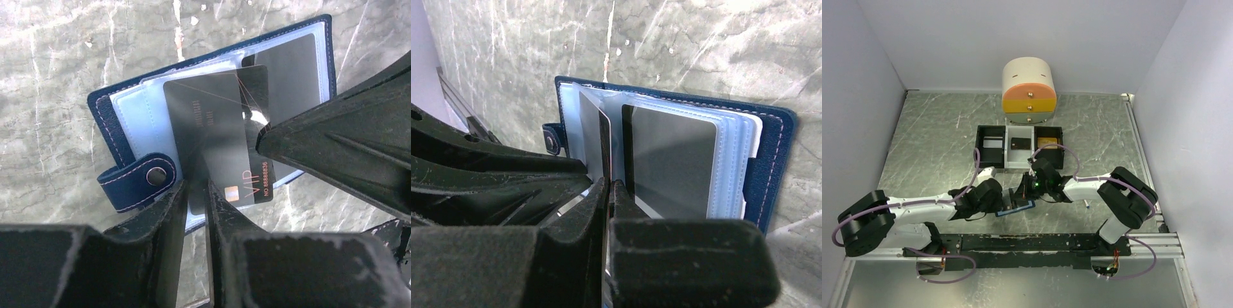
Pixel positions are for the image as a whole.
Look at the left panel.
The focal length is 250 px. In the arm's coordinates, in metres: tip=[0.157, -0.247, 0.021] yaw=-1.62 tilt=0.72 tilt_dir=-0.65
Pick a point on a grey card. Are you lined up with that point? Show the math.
Grey card: pixel (202, 128)
Where the gripper would land if it went straight down: (203, 184)
Offset right in the picture ≈ -0.002 m
Offset up in the picture ≈ 0.035 m
Picture right, in the arm's axes = (cos(yaw), sin(yaw)) = (cos(-1.62), sin(-1.62)) = (-0.049, -0.999)
Picture up, in the arm's axes = (-sin(yaw), cos(yaw)) = (0.999, -0.049)
Move = offset right * picture right + offset up * picture up = -0.002 * (-0.049, -0.999) + 0.035 * (0.999, -0.049) = (0.035, 0.000) m
Goal = tip + move = (0.157, -0.247) + (0.035, 0.000) = (0.192, -0.247) m
Length of the move = sqrt(0.035^2 + 0.000^2) = 0.035 m
Lined up (within 0.02 m)? 0.035 >= 0.02, so no
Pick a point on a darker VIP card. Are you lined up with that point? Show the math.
Darker VIP card: pixel (257, 183)
Where the gripper would land if it went straight down: (203, 184)
Offset right in the picture ≈ 0.032 m
Offset up in the picture ≈ -0.001 m
Picture right, in the arm's axes = (cos(yaw), sin(yaw)) = (cos(-1.62), sin(-1.62)) = (-0.049, -0.999)
Picture up, in the arm's axes = (-sin(yaw), cos(yaw)) = (0.999, -0.049)
Move = offset right * picture right + offset up * picture up = 0.032 * (-0.049, -0.999) + (-0.001) * (0.999, -0.049) = (-0.003, -0.032) m
Goal = tip + move = (0.157, -0.247) + (-0.003, -0.032) = (0.154, -0.279) m
Length of the move = sqrt((-0.003)^2 + (-0.032)^2) = 0.032 m
Lined up (within 0.02 m)? 0.032 >= 0.02, so no
